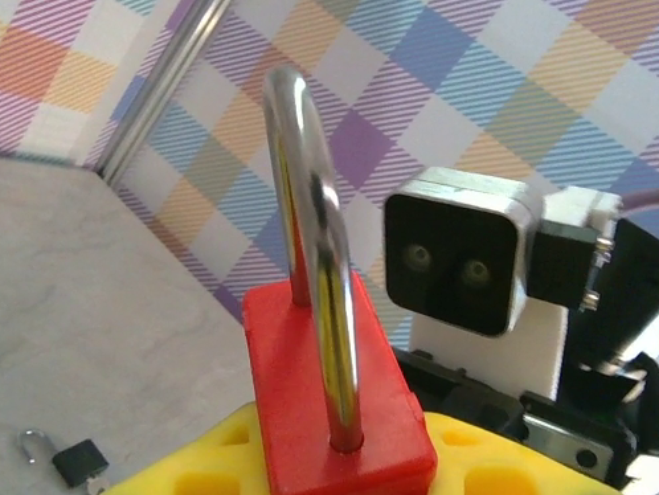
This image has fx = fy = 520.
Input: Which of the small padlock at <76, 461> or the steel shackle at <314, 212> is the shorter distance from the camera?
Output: steel shackle
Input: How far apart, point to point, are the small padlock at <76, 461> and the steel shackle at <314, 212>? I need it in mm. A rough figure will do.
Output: 435
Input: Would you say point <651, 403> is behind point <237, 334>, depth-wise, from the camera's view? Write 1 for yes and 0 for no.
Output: 0
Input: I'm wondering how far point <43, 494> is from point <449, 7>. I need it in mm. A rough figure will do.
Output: 721
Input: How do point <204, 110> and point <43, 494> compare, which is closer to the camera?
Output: point <43, 494>
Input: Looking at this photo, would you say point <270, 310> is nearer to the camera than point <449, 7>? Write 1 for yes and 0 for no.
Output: 1
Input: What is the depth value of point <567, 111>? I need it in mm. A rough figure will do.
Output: 666
